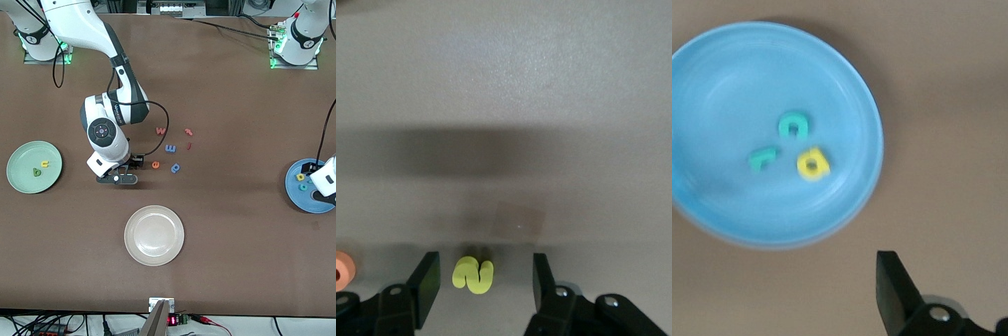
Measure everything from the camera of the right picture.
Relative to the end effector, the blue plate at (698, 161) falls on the left.
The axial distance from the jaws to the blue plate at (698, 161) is 180 millimeters.
